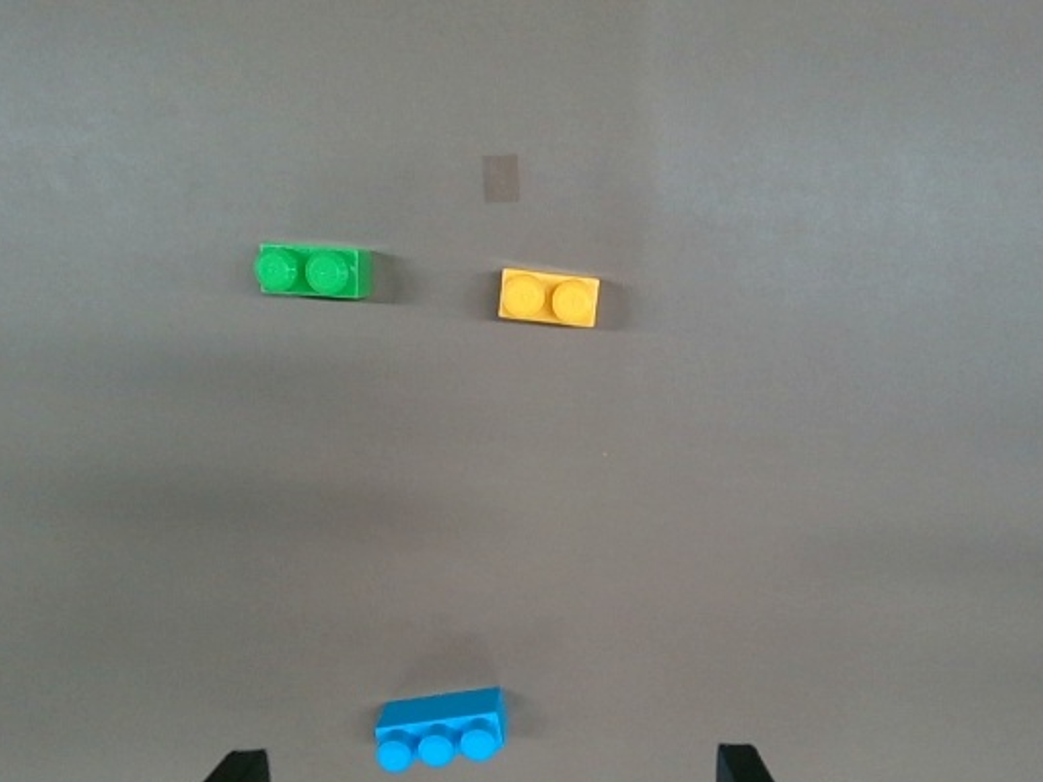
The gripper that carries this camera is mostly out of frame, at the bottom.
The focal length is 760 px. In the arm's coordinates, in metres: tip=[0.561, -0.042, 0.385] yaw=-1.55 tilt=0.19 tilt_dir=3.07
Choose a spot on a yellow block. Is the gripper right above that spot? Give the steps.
Yellow block: pixel (532, 296)
Where the gripper would land: (539, 411)
Gap right in the image ≈ -0.002 m
Gap up in the image ≈ 0.083 m
Image right, in the arm's axes = (cos(yaw), sin(yaw)) = (cos(-1.55), sin(-1.55)) = (0.021, -1.000)
Image up, in the arm's axes = (-sin(yaw), cos(yaw)) = (1.000, 0.021)
Move = gap right × image right + gap up × image up = -0.002 × (0.021, -1.000) + 0.083 × (1.000, 0.021) = (0.083, 0.004) m
New position = tip + move = (0.561, -0.042) + (0.083, 0.004) = (0.644, -0.038) m
Distance to move = √(0.083² + 0.004²) = 0.083 m
Lined up (within 0.02 m)? 0.083 ≥ 0.02, so no
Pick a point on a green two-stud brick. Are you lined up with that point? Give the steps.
Green two-stud brick: pixel (287, 267)
Where the gripper would land: (539, 411)
Gap right in the image ≈ -0.154 m
Gap up in the image ≈ 0.104 m
Image right, in the arm's axes = (cos(yaw), sin(yaw)) = (cos(-1.55), sin(-1.55)) = (0.021, -1.000)
Image up, in the arm's axes = (-sin(yaw), cos(yaw)) = (1.000, 0.021)
Move = gap right × image right + gap up × image up = -0.154 × (0.021, -1.000) + 0.104 × (1.000, 0.021) = (0.101, 0.156) m
New position = tip + move = (0.561, -0.042) + (0.101, 0.156) = (0.662, 0.114) m
Distance to move = √(0.101² + 0.156²) = 0.186 m
Lined up (within 0.02 m)? 0.186 ≥ 0.02, so no
